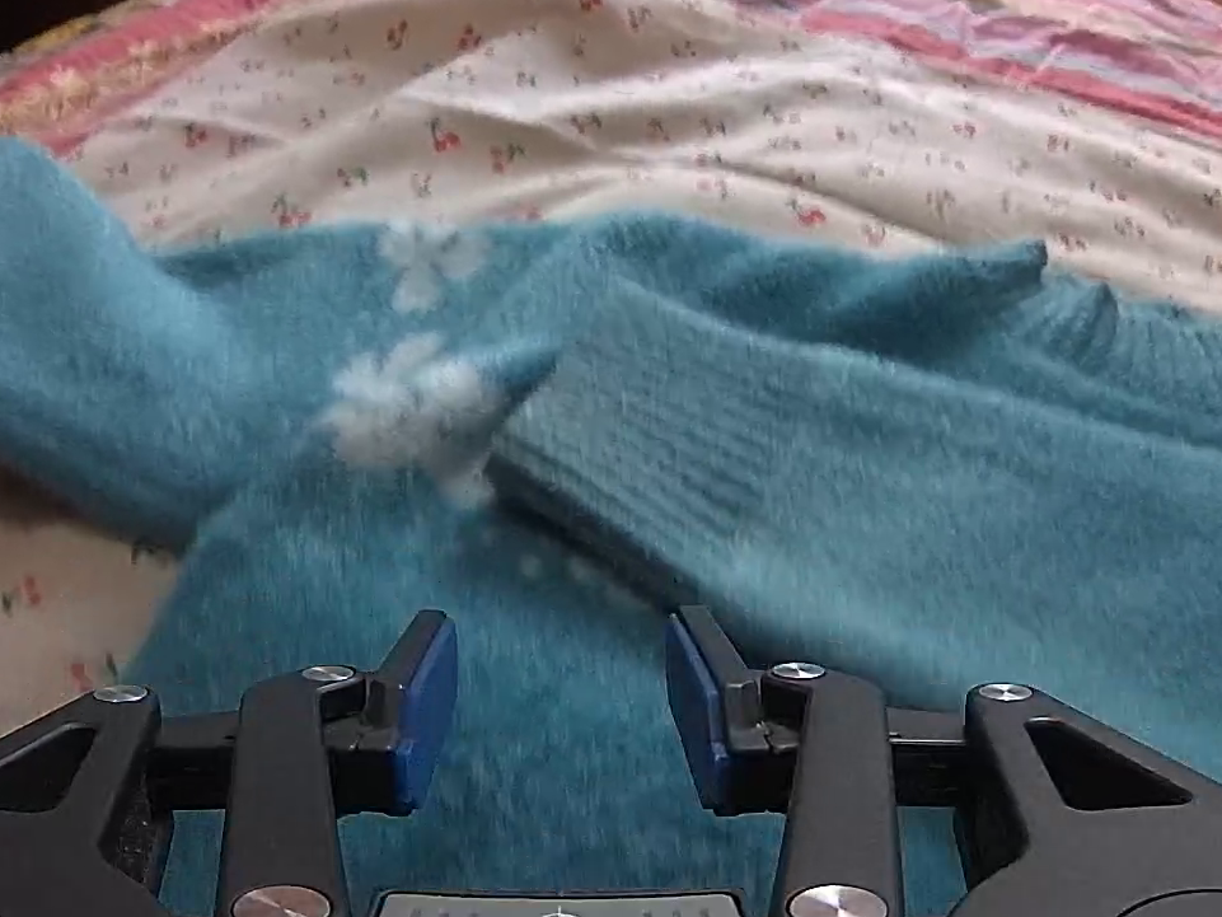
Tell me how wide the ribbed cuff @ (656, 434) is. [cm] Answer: 6.1
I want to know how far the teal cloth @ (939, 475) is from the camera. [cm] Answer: 22.5
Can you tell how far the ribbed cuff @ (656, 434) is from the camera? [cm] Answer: 23.3
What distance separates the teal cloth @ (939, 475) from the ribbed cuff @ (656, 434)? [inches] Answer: 2.9
